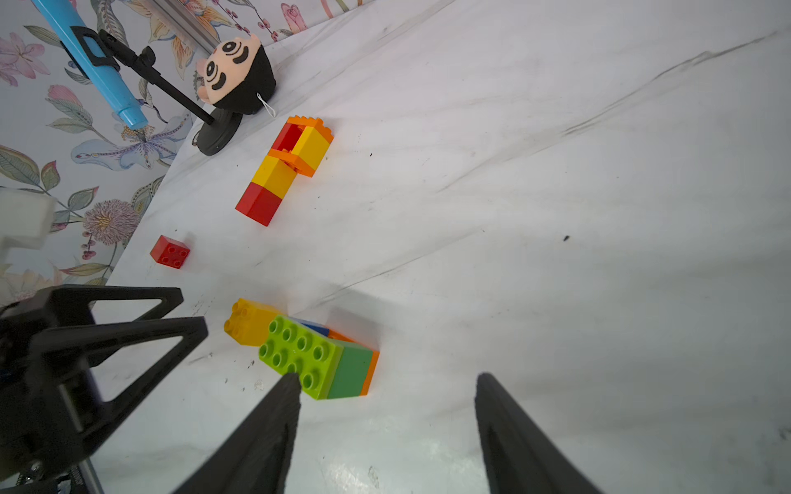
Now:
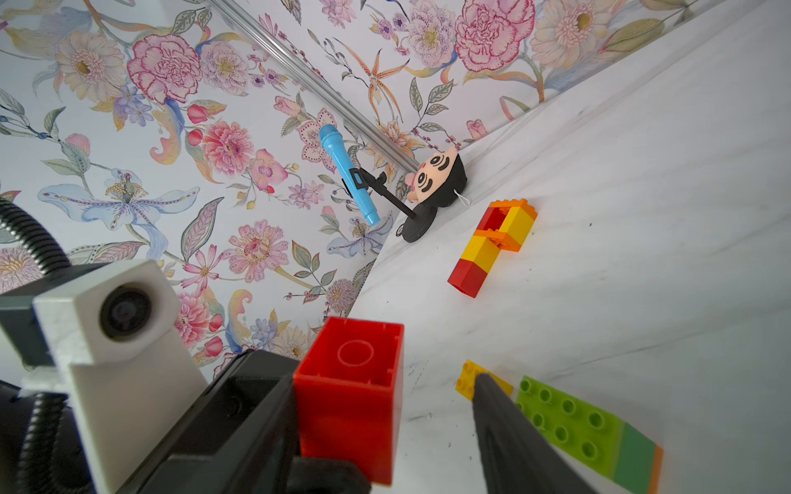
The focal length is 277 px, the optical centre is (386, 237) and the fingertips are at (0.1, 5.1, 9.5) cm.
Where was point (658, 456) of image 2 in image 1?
[374, 358]
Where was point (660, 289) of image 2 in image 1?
[404, 220]
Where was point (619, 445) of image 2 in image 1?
[336, 367]
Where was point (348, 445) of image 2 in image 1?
out of view
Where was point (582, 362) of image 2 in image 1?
[342, 288]
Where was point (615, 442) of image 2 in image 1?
[332, 366]
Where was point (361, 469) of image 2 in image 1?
out of view
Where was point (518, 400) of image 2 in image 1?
[267, 342]
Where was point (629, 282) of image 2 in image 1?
[387, 213]
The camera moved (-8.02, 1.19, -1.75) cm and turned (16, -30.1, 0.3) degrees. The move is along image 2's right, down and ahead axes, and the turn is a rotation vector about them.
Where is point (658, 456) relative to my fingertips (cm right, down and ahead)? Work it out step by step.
Same point in image 1: (374, 358)
Lens distortion: small
Without the rotation = (374, 358) rotated by (-16, 30.1, -0.3) degrees = (548, 496)
Disparity in x = 548 - 658 = -110 px
Pixels from centre = 548 - 386 = 162 px
Depth = (focal length × move right - pixels from centre × move ahead) / disparity = (277 × (-8.02) - 162 × (-1.75)) / (-110) = (-2221.54 - (-283.5)) / (-110) = -1938.04 / (-110) = 17.6 cm
Right of the camera ≈ 17.3 cm
Down from the camera ≈ 13.0 cm
From the fingertips = (right, down, depth) - fingertips = (17.3, 13.0, 17.6) - (0.1, 5.1, 9.5) = (17.2, 7.9, 8.1) cm
Would the fingertips close on that exact spot? no
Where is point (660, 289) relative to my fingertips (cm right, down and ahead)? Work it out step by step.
Same point in image 1: (404, 220)
Lens distortion: small
Without the rotation = (404, 220) rotated by (-16, 30.1, -0.3) degrees = (576, 304)
Disparity in x = 576 - 660 = -84 px
Pixels from centre = 576 - 386 = 190 px
Depth = (focal length × move right - pixels from centre × move ahead) / disparity = (277 × (-8.02) - 190 × (-1.75)) / (-84) = (-2221.54 - (-332.5)) / (-84) = -1889.04 / (-84) = 22.5 cm
Right of the camera ≈ 22.3 cm
Down from the camera ≈ 4.0 cm
From the fingertips = (right, down, depth) - fingertips = (22.3, 4.0, 22.5) - (0.1, 5.1, 9.5) = (22.2, -1.1, 13.0) cm
Would the fingertips close on that exact spot? no
